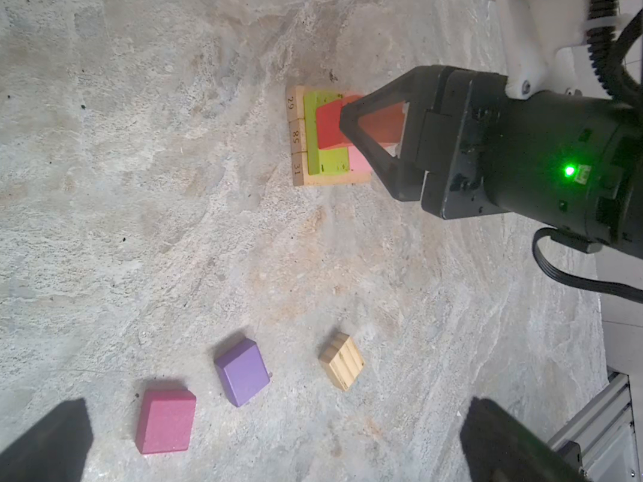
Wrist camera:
(1) Should a rope on the magenta cube @ (171, 404) be pulled rightwards to centre it in the frame?
[a] no [b] yes
Solution: [b] yes
(2) To place a caption next to the magenta cube @ (171, 404) inside the gap between the magenta cube @ (171, 404) and the gripper, should it sit to the right or left of the magenta cube @ (171, 404)?
[a] right [b] left
Solution: [a] right
